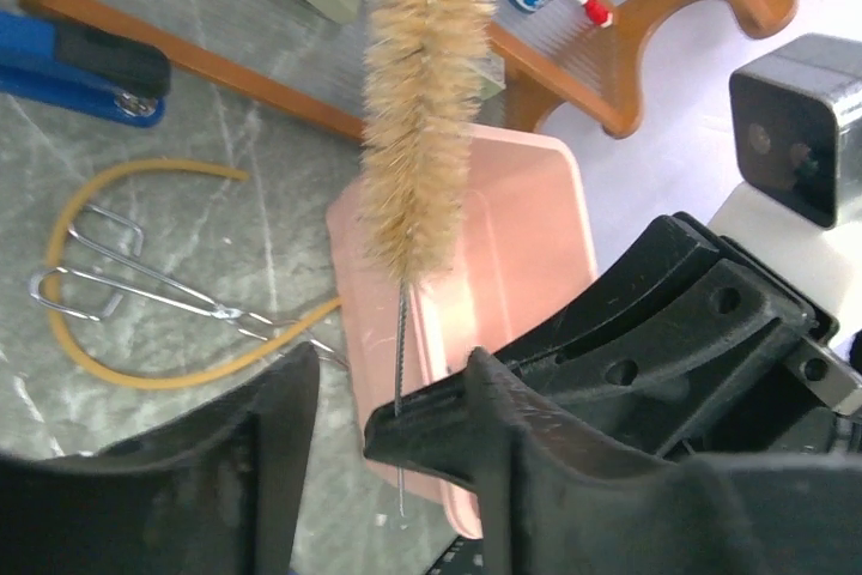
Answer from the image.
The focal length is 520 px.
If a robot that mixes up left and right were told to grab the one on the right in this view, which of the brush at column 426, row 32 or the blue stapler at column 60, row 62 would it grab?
the blue stapler

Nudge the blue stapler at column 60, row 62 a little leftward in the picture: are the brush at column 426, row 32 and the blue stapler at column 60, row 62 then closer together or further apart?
further apart

